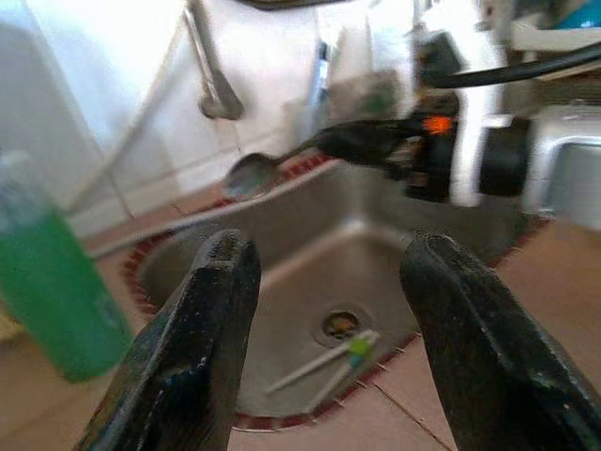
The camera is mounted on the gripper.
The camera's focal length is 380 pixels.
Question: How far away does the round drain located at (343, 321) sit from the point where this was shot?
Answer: 20.7 inches.

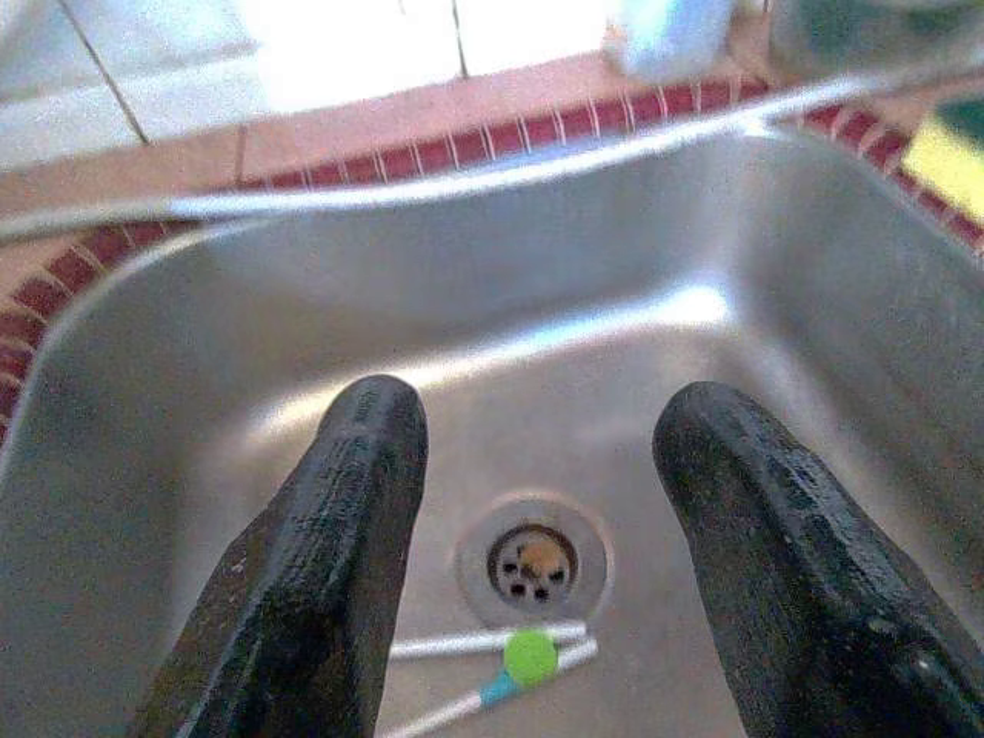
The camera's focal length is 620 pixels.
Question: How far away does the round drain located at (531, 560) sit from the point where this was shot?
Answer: 13.6 inches.

